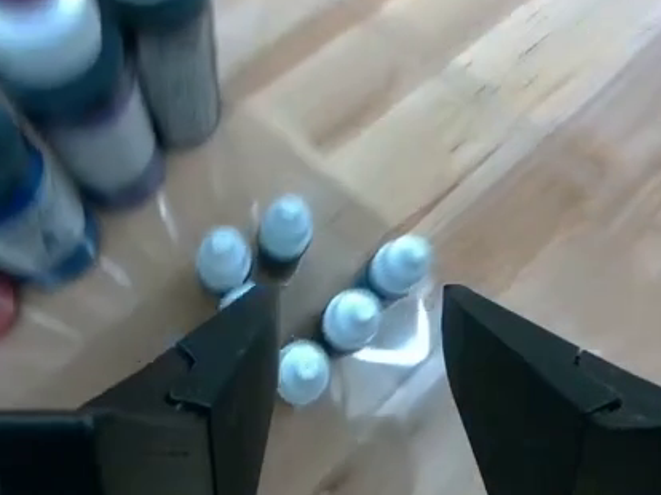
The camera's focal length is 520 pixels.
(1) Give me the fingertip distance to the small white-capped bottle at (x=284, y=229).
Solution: 63 mm.
